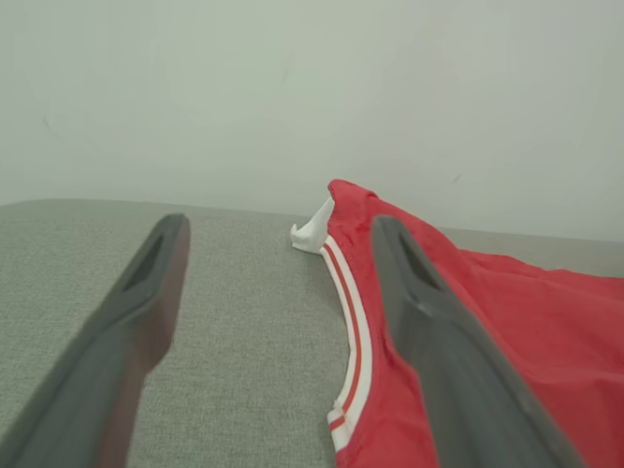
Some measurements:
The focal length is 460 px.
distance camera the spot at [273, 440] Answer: 24.7 centimeters
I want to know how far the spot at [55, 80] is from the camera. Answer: 56.9 centimeters
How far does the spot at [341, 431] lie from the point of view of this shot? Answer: 25.2 centimeters
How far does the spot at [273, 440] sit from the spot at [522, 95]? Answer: 59.3 centimeters
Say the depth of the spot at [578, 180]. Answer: 71.5 centimeters
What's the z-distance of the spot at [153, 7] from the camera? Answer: 54.6 centimeters
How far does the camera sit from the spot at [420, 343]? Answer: 8.5 centimeters
